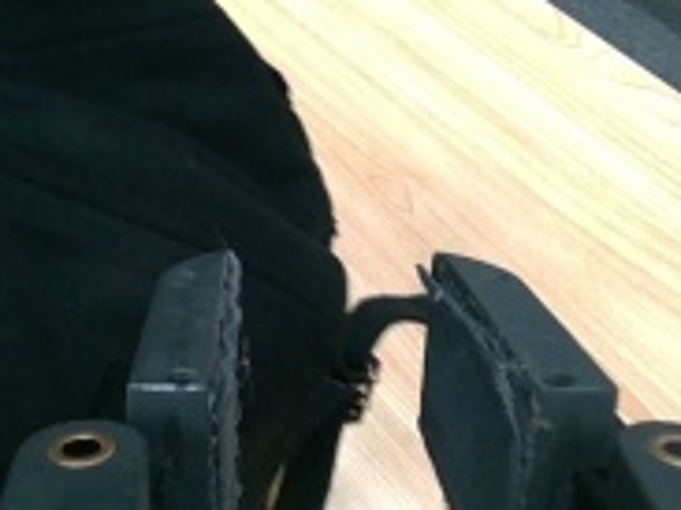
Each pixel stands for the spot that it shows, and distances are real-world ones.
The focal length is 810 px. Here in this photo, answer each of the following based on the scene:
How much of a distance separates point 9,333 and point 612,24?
56.36 inches

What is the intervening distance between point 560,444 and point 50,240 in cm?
9.8

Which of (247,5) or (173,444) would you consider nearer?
(173,444)

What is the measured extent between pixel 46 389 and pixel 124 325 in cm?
1.8

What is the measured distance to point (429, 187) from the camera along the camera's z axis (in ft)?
1.50

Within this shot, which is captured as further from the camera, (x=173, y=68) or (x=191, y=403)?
(x=173, y=68)

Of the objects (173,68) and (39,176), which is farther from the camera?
(173,68)

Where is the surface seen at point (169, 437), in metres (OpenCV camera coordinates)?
(-0.016, 0.017, 0.074)

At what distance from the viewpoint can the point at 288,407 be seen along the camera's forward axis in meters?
0.17

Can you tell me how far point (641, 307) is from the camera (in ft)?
1.42

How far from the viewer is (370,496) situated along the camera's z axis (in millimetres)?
367

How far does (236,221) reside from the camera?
0.17 meters

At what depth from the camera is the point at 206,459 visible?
0.246 ft

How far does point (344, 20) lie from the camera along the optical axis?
519 mm

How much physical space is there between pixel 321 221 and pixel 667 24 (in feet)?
4.50

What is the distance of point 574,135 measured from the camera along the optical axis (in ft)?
1.60

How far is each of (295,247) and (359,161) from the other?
0.29m

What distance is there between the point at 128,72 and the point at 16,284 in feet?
0.19

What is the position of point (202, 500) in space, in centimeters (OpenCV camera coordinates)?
(-1.3, 2.3, 7.6)

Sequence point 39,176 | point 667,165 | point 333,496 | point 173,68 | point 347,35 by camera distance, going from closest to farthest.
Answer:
point 39,176
point 173,68
point 333,496
point 667,165
point 347,35

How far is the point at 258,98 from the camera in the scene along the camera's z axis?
0.686ft

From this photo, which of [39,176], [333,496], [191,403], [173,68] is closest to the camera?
[191,403]

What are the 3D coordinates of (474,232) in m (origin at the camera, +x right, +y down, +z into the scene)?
(0.071, -0.012, 0.446)
